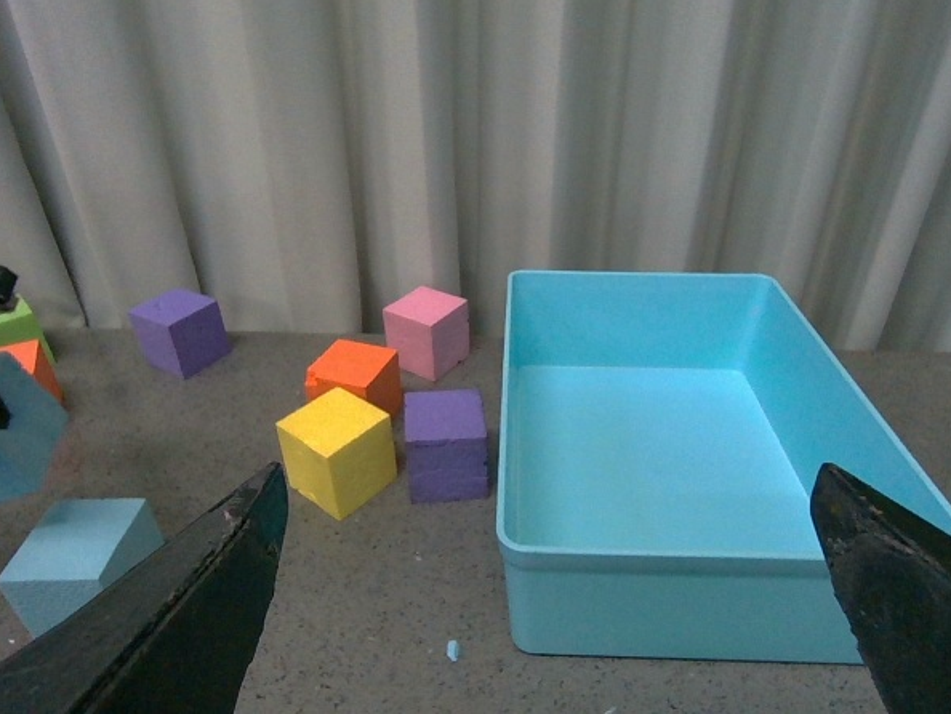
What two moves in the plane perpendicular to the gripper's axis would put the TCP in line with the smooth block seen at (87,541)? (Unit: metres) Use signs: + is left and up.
(+0.237, -0.213)

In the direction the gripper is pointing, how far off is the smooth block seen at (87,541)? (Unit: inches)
7.0

